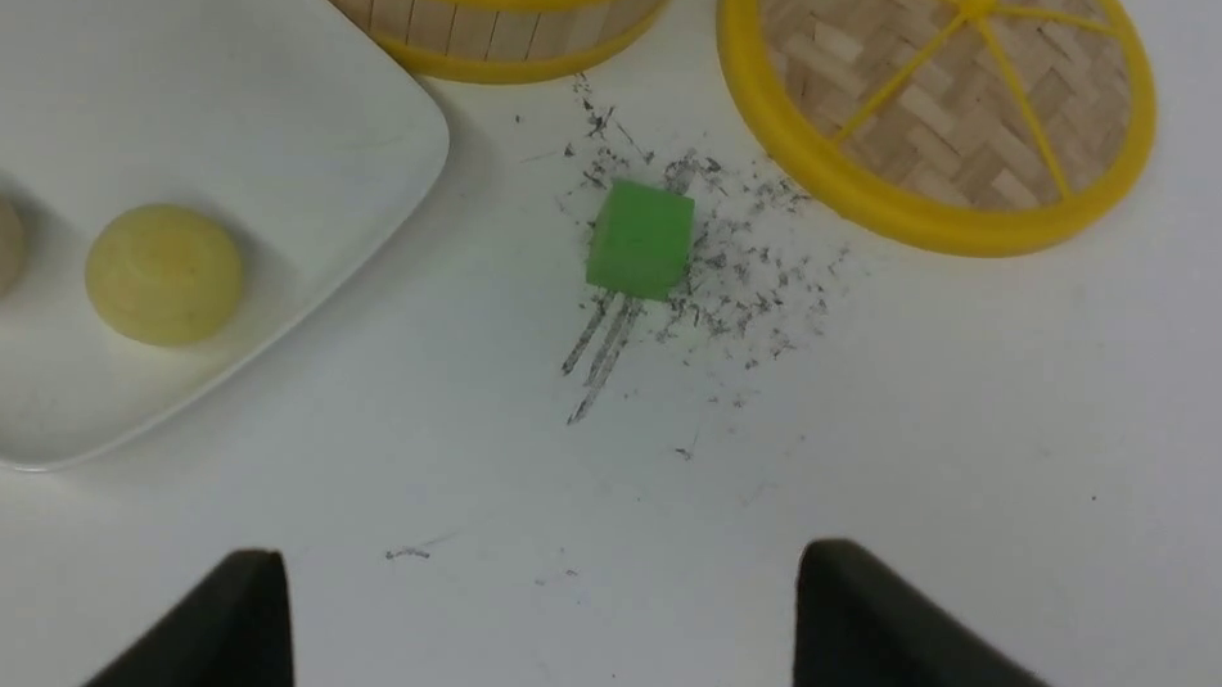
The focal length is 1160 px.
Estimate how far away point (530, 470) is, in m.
0.434
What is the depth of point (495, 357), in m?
0.450
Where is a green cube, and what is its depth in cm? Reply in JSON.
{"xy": [641, 227], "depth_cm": 44.7}
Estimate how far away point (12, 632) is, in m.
0.390
